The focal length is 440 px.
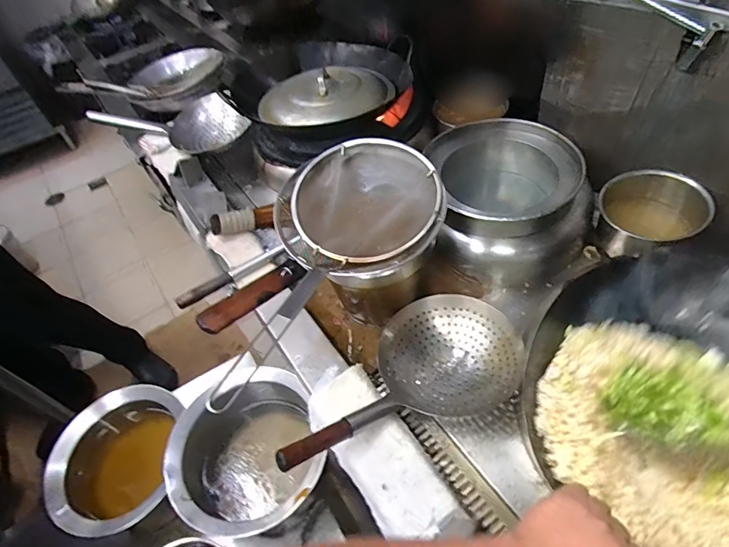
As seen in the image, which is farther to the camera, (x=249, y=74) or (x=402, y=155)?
(x=249, y=74)

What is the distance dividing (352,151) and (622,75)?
1.665ft

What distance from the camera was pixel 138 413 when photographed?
94.3 centimetres

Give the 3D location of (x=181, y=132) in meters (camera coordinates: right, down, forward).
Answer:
(-0.518, -0.399, 1.235)

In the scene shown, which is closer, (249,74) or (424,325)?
(424,325)

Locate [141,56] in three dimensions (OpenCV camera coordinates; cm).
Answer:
(-89.4, -87.4, 175.7)

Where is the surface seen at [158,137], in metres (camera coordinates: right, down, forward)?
(-0.597, -0.394, 1.267)

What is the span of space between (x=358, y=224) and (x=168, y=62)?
1126mm

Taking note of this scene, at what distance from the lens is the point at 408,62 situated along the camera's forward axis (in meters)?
1.12

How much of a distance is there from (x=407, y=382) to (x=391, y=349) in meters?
0.06

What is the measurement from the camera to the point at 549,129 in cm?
90.5

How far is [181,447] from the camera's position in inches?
30.98

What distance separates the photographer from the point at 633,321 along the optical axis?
2.178 ft

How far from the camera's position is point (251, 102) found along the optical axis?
113.7 centimetres

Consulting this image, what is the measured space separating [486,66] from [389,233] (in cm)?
66.2

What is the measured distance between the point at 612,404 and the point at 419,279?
0.40 meters

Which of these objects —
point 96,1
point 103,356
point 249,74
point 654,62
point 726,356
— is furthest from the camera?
point 96,1

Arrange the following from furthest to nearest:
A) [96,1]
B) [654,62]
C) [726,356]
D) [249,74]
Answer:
[96,1] → [249,74] → [654,62] → [726,356]

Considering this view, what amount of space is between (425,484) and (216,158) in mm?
1011

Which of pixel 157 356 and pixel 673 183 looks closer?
pixel 673 183

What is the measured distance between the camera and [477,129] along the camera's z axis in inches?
36.66

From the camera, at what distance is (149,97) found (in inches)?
56.51

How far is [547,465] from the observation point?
20.10 inches
